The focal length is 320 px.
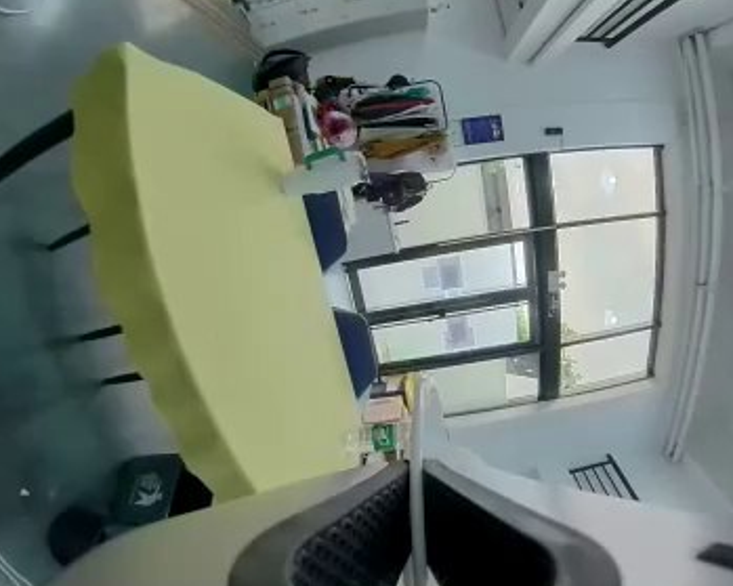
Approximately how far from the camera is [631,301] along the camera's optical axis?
11.700 ft

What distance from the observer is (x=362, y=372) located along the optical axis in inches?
48.16

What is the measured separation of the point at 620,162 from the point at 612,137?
443 mm

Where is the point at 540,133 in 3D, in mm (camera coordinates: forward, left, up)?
(3020, -1891, 1818)

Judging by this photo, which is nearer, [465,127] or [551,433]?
[465,127]

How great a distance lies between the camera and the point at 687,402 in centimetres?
311.5

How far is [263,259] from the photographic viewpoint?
72.0 cm

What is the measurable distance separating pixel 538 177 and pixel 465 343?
2319 millimetres

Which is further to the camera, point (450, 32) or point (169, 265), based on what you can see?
point (450, 32)

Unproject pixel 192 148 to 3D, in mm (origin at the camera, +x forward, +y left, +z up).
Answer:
(518, 314, 258)

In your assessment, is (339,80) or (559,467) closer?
(339,80)

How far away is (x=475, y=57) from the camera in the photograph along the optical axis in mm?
2884

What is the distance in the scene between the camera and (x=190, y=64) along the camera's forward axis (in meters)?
1.608

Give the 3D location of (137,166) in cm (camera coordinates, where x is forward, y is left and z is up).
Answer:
(39.4, 32.7, 17.9)

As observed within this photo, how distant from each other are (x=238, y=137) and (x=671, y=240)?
5060 millimetres

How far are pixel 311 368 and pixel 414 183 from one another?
2554 mm

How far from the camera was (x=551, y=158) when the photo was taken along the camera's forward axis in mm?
3259

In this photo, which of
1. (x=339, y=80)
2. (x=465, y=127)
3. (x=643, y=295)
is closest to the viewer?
(x=339, y=80)

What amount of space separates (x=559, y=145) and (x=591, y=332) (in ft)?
8.418

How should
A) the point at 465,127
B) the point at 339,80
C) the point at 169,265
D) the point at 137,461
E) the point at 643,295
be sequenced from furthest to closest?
1. the point at 643,295
2. the point at 465,127
3. the point at 339,80
4. the point at 137,461
5. the point at 169,265

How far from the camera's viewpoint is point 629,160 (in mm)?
3095

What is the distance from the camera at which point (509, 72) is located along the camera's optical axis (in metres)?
2.875

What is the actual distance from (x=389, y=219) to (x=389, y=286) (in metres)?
0.988
